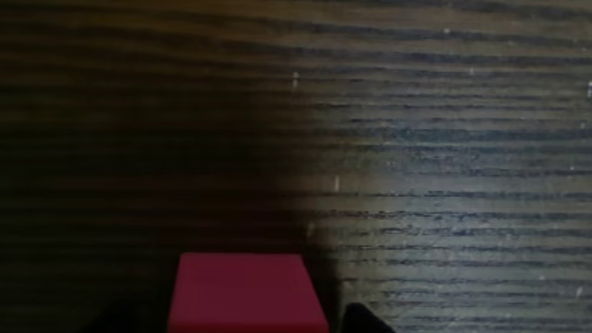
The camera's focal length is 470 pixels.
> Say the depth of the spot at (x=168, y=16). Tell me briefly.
3.4 inches from the camera.
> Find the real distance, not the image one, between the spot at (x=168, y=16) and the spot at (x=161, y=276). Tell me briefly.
Estimated: 2.1 inches.
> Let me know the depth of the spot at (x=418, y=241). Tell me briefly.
4.1 inches or so.
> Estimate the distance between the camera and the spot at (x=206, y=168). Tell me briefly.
Estimated at 3.7 inches.
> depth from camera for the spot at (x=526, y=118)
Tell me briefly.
About 4.0 inches from the camera.
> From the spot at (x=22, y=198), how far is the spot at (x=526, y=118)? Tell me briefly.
approx 4.2 inches
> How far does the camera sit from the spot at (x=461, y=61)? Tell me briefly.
About 3.9 inches from the camera.
